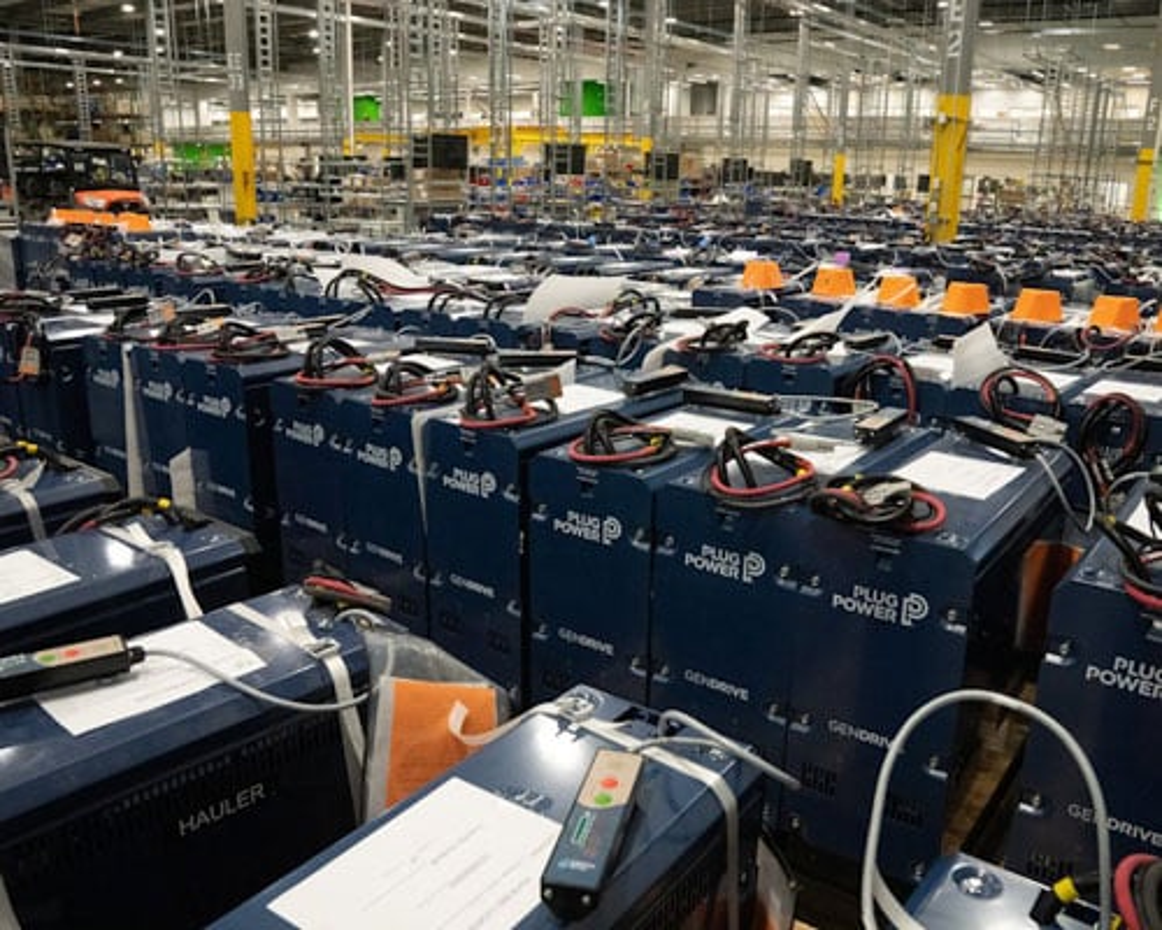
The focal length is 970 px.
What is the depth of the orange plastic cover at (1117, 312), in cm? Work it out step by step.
Edge pixels: (1088, 317), (1141, 317)
True span: about 26.2 cm
Span in pixels = 1141 - 1088 = 53 px
Depth = focal length * true span / span in pixels = 970 * 26.2 / 53 = 479.5 cm
